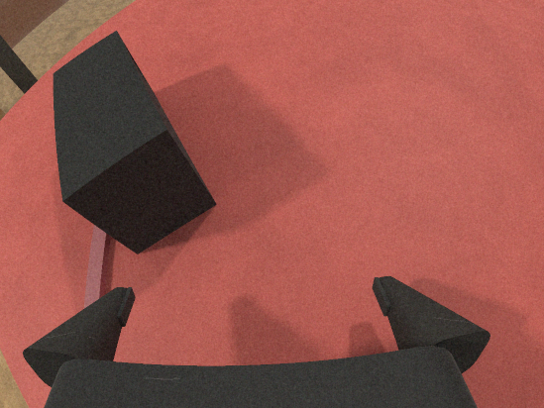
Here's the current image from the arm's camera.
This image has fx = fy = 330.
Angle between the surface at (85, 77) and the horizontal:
0°
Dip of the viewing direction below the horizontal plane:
60°
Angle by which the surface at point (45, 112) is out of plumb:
90°
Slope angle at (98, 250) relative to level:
1°
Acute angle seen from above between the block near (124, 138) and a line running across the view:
59°
